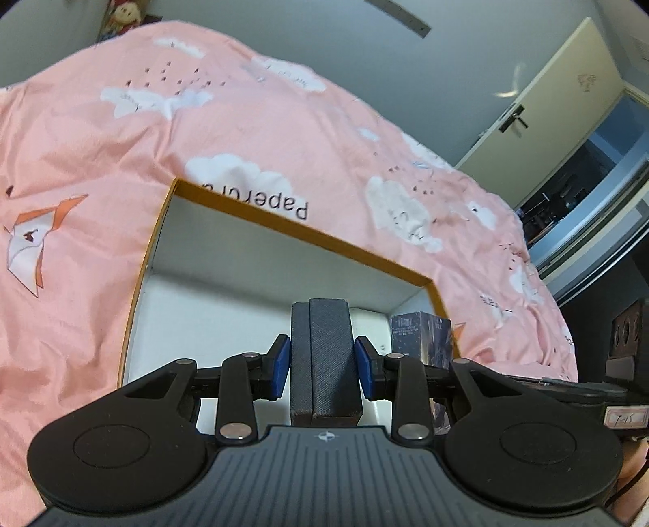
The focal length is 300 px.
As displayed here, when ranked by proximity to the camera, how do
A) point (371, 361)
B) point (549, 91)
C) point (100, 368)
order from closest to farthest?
point (371, 361) < point (100, 368) < point (549, 91)

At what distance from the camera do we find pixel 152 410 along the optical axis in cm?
6.1

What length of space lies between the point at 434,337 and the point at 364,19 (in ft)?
6.050

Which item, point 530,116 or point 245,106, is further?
point 530,116

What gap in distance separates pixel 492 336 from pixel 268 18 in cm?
184.5

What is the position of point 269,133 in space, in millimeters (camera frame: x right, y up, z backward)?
(-83, 198, -398)

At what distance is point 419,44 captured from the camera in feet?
4.514

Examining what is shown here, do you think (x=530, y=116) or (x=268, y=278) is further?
(x=530, y=116)

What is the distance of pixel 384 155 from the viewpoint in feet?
2.360

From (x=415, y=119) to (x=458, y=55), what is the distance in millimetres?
549

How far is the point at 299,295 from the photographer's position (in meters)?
0.334

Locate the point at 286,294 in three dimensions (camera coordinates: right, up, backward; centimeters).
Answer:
(-4.4, -2.6, -33.1)

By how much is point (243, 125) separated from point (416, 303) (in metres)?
0.338

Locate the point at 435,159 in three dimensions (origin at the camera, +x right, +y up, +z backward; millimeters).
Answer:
(385, 398, -979)

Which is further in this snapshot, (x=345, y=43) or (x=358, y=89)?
(x=358, y=89)

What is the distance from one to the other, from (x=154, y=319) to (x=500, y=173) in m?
2.356

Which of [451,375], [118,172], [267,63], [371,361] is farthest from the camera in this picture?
[267,63]

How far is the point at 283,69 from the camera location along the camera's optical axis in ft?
2.643

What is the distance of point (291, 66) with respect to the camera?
83.6 cm

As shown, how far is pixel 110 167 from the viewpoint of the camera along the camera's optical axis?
11.40 inches

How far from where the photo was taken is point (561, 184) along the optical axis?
10.179 ft

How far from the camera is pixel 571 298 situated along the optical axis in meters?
1.557

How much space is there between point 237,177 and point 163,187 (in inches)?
3.72
